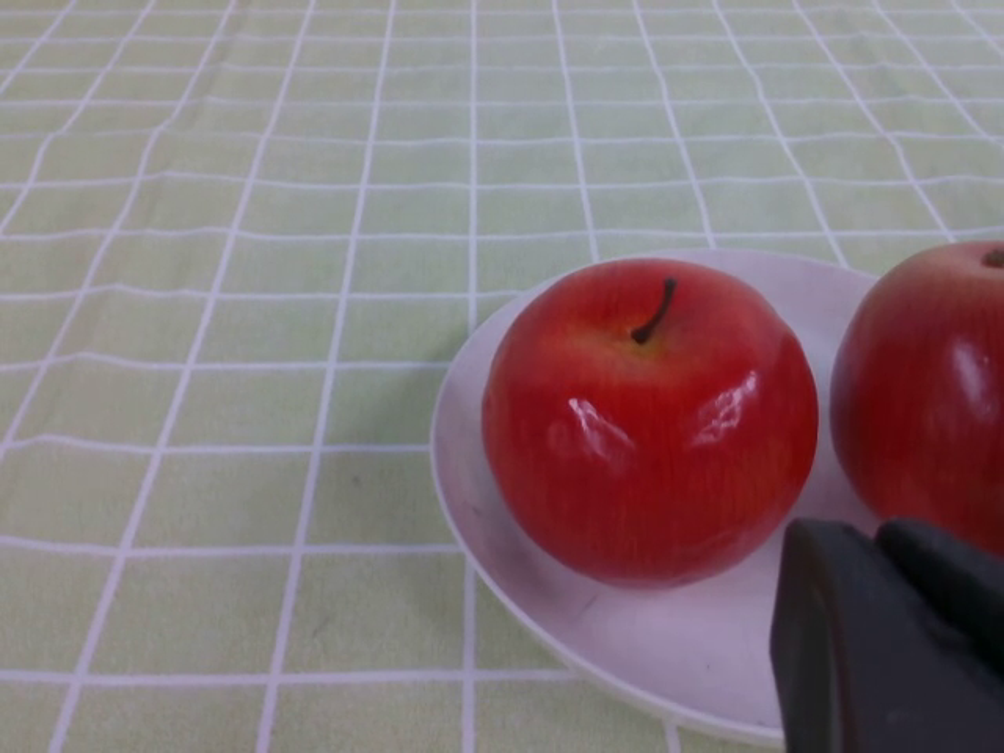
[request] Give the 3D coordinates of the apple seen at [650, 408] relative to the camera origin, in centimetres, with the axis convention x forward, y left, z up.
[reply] (20.7, -3.4, -0.4)
